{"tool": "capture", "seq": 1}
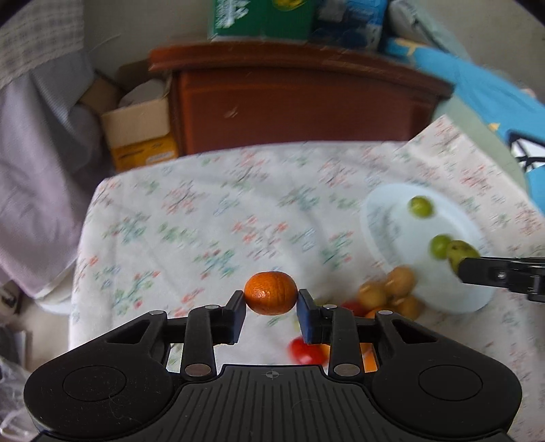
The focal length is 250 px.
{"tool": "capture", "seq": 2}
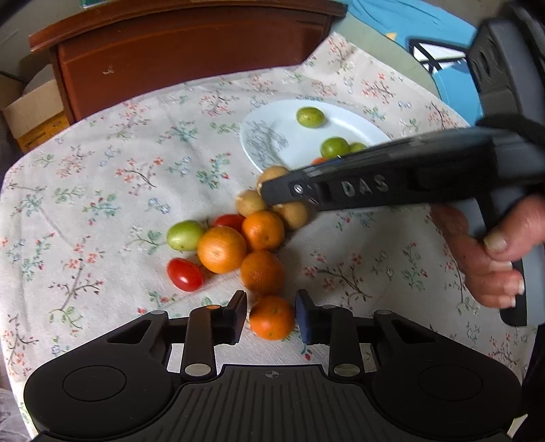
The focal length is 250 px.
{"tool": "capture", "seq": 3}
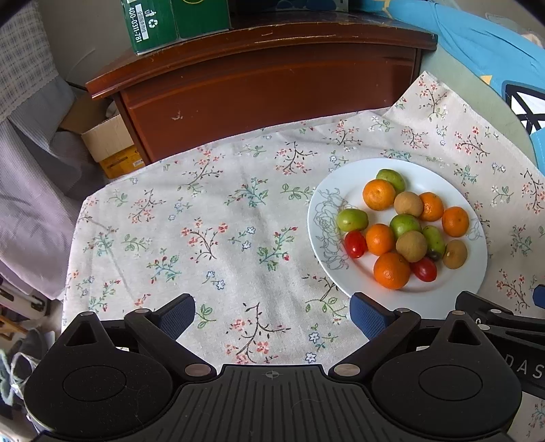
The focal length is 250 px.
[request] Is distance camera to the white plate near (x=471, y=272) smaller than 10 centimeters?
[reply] Nope
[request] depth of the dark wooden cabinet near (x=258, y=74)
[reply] Approx. 28 centimeters
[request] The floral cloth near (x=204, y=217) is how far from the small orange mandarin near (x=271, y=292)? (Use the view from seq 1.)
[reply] Approx. 16 centimeters
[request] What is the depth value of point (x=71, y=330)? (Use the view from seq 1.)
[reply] Approx. 17 centimeters
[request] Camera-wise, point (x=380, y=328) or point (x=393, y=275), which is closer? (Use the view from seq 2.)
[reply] Point (x=380, y=328)
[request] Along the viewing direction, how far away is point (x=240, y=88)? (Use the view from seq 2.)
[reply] Approx. 35 centimeters
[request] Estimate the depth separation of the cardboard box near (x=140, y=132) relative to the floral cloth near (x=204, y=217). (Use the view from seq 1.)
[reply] Approx. 11 centimeters
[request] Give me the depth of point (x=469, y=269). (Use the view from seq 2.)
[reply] Approx. 12 centimeters
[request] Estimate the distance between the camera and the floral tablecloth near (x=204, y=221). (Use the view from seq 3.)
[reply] Approx. 28 centimeters
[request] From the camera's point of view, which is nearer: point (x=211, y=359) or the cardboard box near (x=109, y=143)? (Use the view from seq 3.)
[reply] Point (x=211, y=359)
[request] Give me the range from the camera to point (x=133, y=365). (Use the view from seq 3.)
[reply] Approx. 6 centimeters
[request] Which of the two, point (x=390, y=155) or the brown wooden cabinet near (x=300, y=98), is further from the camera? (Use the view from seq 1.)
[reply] Point (x=390, y=155)
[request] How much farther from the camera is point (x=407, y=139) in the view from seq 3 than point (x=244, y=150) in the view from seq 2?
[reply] 9 centimeters
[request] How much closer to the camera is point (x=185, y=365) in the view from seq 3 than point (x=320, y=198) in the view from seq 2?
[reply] 6 centimeters
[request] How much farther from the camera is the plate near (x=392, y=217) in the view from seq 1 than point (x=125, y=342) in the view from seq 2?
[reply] 22 centimeters
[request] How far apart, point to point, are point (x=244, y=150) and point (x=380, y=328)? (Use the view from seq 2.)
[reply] Approx. 21 centimeters
